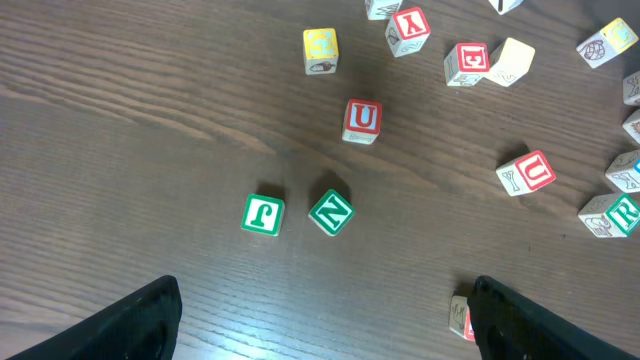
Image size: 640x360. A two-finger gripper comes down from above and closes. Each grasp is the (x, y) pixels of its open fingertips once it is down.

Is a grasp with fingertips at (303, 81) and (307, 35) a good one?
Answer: Yes

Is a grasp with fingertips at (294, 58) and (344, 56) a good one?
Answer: Yes

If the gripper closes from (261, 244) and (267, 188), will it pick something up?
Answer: Yes

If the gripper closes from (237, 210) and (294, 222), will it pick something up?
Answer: Yes

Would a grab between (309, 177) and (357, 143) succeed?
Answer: No

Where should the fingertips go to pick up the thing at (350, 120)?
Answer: [[332, 121], [385, 130]]

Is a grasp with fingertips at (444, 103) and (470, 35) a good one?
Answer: Yes

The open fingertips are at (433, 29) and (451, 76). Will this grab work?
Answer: No

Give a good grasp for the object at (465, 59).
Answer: [[437, 67], [483, 79]]

